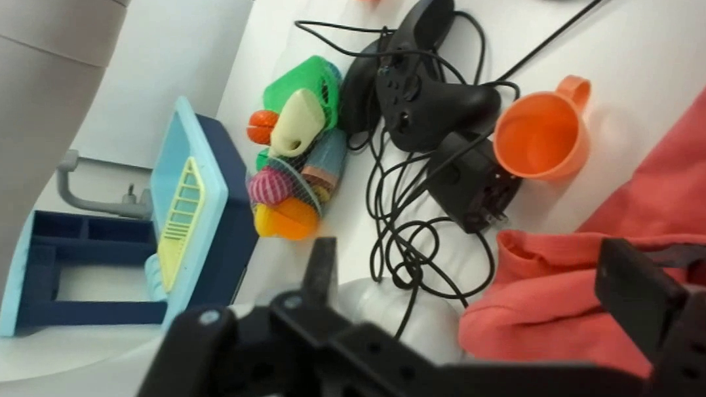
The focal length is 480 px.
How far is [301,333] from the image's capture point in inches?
4.09

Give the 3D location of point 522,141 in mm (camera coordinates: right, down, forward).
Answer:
(120, -41, 336)

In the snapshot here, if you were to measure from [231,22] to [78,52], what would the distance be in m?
0.874

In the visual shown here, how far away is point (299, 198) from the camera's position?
60.9 cm

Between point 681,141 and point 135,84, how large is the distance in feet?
3.250

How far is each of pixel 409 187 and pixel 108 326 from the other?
54.3 cm

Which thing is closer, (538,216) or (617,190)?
(617,190)

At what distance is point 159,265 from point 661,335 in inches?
30.23

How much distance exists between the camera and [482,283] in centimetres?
38.5

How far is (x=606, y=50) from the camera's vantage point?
1.076 feet

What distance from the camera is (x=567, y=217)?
0.335 m

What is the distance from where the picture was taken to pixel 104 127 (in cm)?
100.4

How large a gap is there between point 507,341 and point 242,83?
791 mm

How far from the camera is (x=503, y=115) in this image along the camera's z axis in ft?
1.083

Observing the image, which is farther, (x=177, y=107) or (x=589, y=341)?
(x=177, y=107)

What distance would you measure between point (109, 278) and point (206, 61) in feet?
1.663

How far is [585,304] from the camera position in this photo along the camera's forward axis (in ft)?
0.882

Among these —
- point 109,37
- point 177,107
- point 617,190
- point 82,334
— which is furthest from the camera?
point 177,107

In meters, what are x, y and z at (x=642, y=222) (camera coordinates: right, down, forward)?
(0.169, 0.014, 0.274)

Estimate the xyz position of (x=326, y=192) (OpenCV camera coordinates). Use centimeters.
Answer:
(-3.2, -0.7, 59.9)

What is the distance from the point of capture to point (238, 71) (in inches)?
38.75

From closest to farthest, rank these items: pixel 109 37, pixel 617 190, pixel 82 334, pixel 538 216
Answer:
pixel 109 37 → pixel 617 190 → pixel 538 216 → pixel 82 334

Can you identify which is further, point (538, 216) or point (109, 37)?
point (538, 216)
